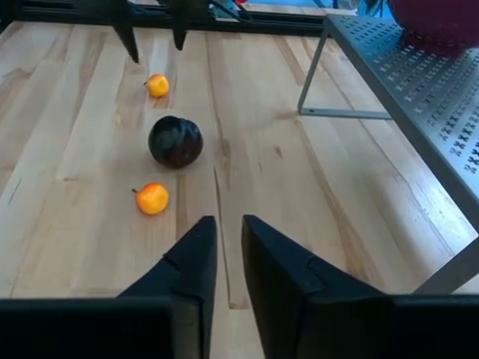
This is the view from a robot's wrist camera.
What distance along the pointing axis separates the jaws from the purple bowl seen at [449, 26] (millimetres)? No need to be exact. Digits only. 220
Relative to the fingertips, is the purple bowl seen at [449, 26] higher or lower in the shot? higher
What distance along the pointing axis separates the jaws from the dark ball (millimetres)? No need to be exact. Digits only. 238
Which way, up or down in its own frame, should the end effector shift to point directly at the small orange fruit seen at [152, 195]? down
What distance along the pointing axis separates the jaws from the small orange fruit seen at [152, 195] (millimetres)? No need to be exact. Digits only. 194
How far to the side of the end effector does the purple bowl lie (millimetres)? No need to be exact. right by 208
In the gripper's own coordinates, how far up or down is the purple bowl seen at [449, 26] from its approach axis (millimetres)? up by 83
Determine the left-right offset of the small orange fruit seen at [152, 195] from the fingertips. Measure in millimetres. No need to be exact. left by 61
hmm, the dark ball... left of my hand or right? left
